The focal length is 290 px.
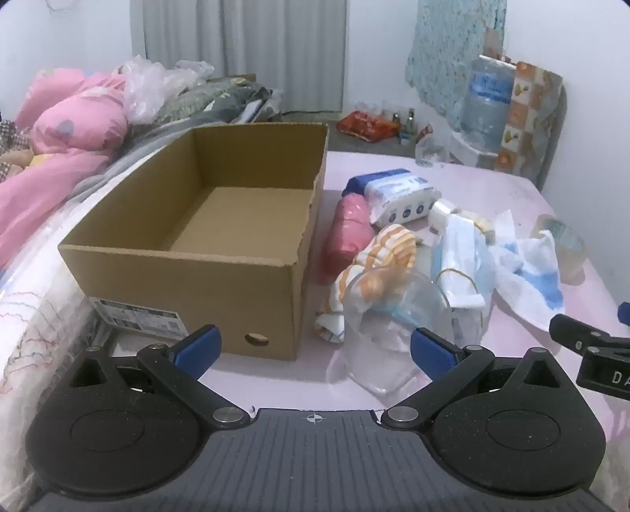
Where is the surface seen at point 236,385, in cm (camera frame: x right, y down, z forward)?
(-6.6, 10.1, 22.1)

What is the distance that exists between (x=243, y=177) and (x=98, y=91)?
0.51m

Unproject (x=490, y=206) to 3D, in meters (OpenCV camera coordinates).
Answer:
(0.301, -0.095, 0.447)

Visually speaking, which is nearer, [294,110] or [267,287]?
[267,287]

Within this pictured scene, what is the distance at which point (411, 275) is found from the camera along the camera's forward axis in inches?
8.42

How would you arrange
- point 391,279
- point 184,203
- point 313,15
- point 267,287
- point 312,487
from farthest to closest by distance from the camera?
point 313,15
point 184,203
point 391,279
point 267,287
point 312,487

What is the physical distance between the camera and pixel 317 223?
392 mm

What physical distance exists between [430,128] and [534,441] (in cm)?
230.3

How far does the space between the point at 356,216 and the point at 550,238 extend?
0.24 meters

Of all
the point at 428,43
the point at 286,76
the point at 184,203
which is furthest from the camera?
the point at 286,76

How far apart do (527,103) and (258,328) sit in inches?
43.41

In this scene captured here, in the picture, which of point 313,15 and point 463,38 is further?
point 313,15

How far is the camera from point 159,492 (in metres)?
0.04

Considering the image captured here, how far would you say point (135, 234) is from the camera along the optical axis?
294mm

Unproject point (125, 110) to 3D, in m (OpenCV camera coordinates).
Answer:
(-0.471, -0.371, 0.544)

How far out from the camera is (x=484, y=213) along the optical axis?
1.404ft

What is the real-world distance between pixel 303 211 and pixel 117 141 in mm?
481

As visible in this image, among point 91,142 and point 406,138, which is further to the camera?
point 406,138

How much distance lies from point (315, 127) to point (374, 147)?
64.73 inches

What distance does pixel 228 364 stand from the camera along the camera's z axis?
235mm

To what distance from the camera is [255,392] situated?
0.712ft

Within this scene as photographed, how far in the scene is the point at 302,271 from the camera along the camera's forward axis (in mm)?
217

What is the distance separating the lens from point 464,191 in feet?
1.57
